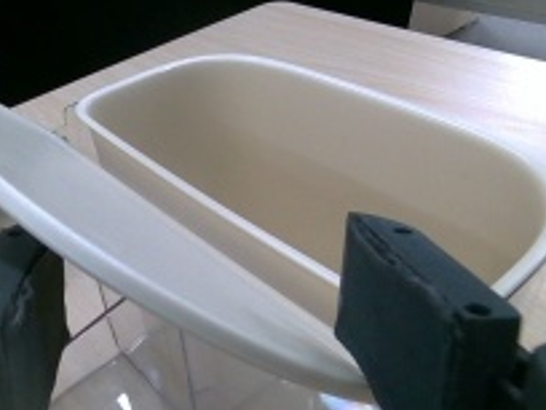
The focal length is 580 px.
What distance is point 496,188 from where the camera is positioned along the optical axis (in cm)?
17.7

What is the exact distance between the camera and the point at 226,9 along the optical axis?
4.087ft

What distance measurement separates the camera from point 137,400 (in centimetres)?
26.6

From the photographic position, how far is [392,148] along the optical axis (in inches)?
8.02

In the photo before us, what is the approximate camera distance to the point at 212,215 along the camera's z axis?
0.162m

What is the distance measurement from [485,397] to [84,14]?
1.074 meters

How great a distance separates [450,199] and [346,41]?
1.438 ft

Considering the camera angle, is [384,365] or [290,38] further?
[290,38]

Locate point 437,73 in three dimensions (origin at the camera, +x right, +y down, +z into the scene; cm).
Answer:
(13.5, -11.1, 53.3)

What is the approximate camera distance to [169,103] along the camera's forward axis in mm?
237

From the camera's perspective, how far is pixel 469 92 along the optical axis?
500mm

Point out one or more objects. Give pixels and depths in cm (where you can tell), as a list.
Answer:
- bin (445, 175): 19.2 cm
- cream lid (124, 245)

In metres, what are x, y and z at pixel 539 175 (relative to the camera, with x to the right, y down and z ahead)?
(0.065, -0.007, 0.162)

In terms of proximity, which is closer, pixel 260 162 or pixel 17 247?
pixel 17 247

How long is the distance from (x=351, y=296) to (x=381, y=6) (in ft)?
5.336

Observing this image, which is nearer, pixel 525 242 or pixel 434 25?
pixel 525 242

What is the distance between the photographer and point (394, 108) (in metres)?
0.198

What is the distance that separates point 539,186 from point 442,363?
9.6 cm
